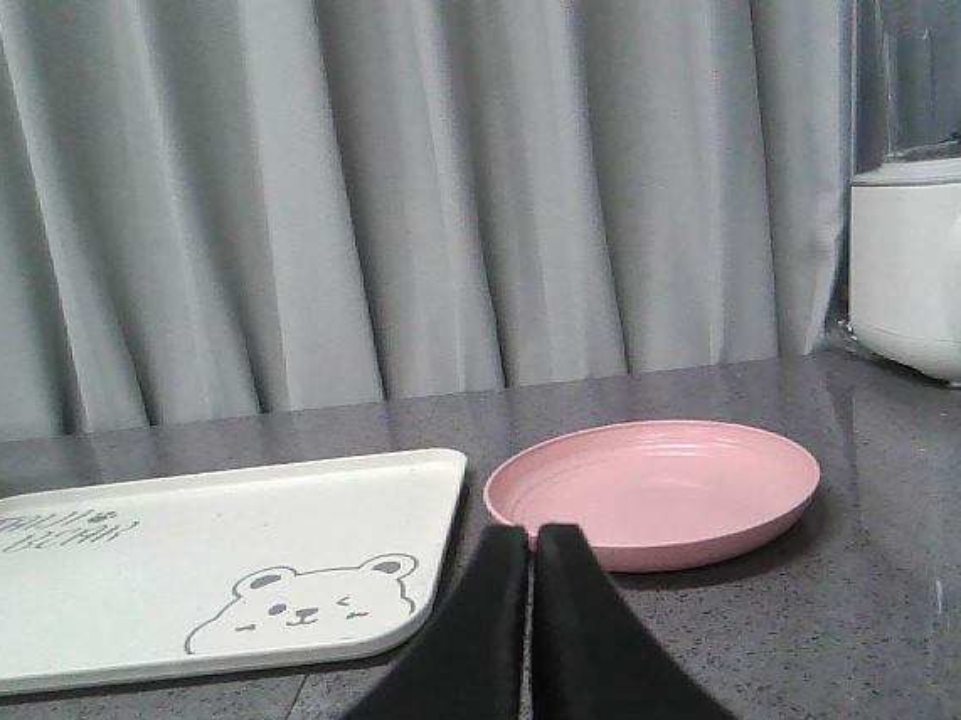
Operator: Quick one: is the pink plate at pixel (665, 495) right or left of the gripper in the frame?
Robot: Right.
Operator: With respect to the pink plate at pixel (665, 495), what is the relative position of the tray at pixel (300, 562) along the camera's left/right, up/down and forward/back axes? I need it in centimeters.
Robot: Left: 22.3 cm, down: 3.6 cm, back: 2.5 cm.
